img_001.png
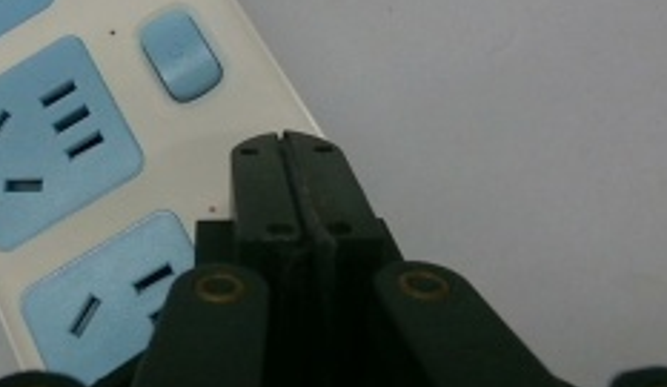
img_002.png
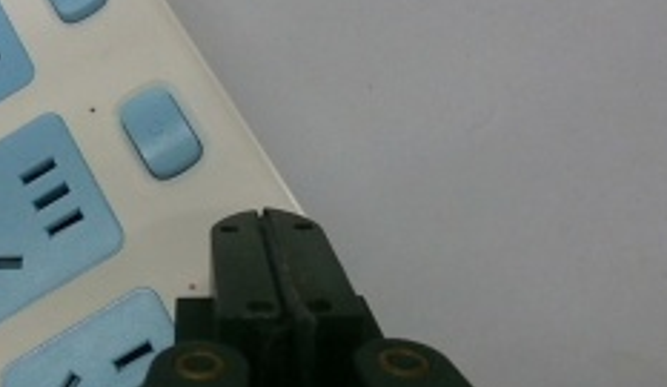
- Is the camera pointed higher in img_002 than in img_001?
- Yes
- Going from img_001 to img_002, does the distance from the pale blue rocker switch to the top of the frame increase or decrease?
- Increase
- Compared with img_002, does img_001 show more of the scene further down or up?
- Down
